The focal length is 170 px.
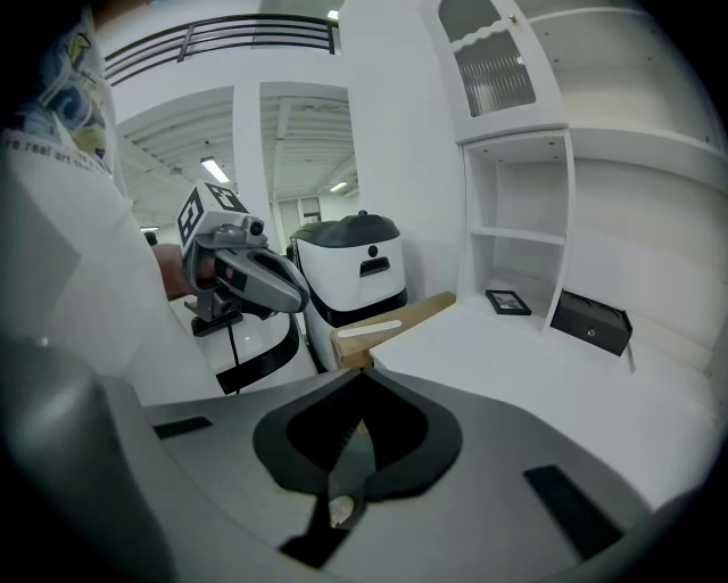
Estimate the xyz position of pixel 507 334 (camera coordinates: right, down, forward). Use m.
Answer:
(0.371, 0.120, 0.370)

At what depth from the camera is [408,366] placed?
1.132ft

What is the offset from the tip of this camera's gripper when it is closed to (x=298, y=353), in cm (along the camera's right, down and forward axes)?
(-28.7, 22.8, 58.7)

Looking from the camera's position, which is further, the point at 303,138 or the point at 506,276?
the point at 303,138

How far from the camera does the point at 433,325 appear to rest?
464mm

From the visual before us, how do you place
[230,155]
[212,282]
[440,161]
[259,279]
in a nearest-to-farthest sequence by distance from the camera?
1. [259,279]
2. [212,282]
3. [440,161]
4. [230,155]

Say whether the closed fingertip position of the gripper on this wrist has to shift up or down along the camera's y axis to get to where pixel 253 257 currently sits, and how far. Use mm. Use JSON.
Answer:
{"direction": "up", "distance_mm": 87}

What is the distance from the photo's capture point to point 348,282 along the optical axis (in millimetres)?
744

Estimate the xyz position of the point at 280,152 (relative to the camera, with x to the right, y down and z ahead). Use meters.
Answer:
(-1.404, -2.231, 2.208)

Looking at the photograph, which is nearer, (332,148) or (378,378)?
(378,378)

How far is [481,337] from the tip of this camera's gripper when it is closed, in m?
0.41

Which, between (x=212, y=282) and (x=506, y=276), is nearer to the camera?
(x=212, y=282)

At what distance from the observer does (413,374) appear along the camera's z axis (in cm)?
32.2

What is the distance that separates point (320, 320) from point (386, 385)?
79.2 centimetres

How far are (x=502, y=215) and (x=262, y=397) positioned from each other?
2.591 ft

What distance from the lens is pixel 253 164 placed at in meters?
0.95

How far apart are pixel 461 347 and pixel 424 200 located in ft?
2.61

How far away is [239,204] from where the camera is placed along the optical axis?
0.599 ft

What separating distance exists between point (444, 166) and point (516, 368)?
0.85m

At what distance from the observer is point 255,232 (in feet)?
0.62

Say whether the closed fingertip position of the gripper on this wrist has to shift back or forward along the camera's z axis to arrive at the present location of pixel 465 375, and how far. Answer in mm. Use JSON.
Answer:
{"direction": "forward", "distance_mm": 189}

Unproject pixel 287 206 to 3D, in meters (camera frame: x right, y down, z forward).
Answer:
(-2.004, -2.076, 3.905)

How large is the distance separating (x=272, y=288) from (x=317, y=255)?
2.033 feet

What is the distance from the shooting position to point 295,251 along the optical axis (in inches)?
33.65

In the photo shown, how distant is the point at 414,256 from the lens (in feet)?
3.49

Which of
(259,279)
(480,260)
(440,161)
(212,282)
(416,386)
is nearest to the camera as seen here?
(416,386)

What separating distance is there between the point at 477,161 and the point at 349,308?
0.73 meters
